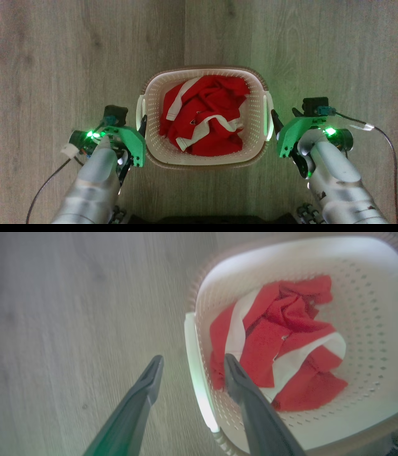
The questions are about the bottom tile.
How far away does the basket seen at 358,294 sit from the point where this was shot? 222 mm, roughly.
Estimate the camera's range to the point at 311,268. 224 mm.
What's the length of the vector from the basket seen at 358,294 to the point at 63,288? Somewhere around 514 mm.
What's the camera's distance to the point at 89,375? Roughly 282 mm.
Give the depth of the point at 181,418 relative to the camera. It's 292 mm away.
As seen in the photo, which lies farther from the camera: the point at 63,288 or the point at 240,330? The point at 63,288.
